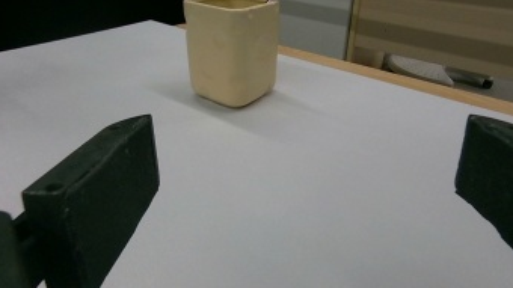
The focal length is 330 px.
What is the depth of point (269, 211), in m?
0.233
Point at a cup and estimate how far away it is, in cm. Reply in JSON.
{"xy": [231, 20], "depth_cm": 31.0}
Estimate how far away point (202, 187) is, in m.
0.252
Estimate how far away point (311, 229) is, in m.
0.219
